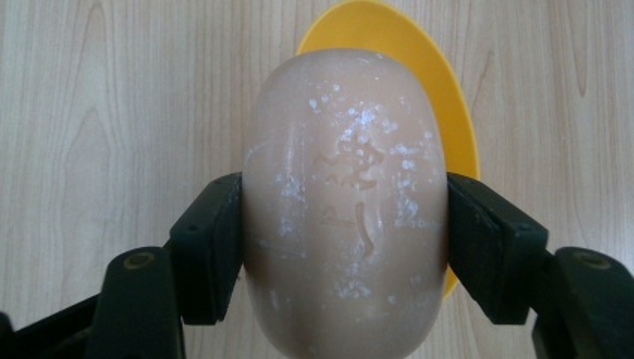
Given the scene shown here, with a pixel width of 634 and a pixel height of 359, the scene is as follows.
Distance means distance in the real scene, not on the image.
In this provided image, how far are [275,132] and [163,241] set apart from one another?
0.123 metres

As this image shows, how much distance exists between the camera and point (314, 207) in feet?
0.247

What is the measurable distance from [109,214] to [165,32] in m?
0.105

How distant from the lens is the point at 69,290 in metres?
0.166

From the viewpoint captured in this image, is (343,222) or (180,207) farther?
(180,207)

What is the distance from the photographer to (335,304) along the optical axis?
0.074 metres

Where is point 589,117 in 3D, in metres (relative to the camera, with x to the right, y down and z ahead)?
(0.167, -0.038, 0.197)

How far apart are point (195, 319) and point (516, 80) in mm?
213

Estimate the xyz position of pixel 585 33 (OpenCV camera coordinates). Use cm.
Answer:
(16.7, -9.0, 20.1)

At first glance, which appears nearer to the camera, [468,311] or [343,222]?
[343,222]

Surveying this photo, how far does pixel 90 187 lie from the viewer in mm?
171

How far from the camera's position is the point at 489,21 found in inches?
7.75

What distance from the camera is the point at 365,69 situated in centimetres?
8.5

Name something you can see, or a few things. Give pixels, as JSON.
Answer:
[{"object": "yellow oval dish", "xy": [441, 87]}]

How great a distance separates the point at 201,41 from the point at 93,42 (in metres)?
0.058

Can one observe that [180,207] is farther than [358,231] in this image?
Yes

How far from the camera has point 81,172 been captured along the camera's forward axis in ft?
0.563

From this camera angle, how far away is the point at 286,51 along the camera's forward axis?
18.6cm
